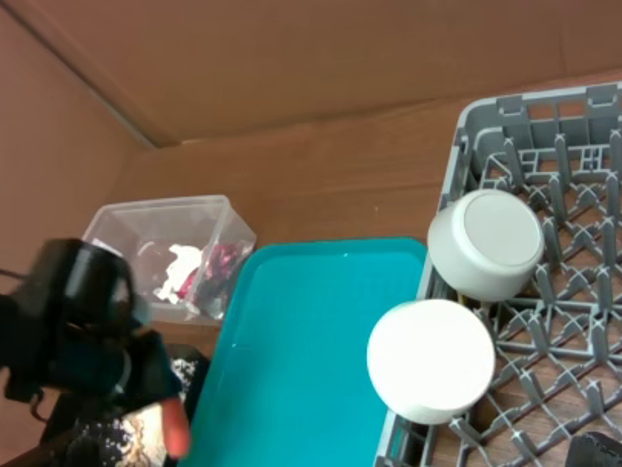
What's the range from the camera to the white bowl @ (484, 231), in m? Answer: 0.480 m.
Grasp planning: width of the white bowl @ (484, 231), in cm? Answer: 11.0 cm.
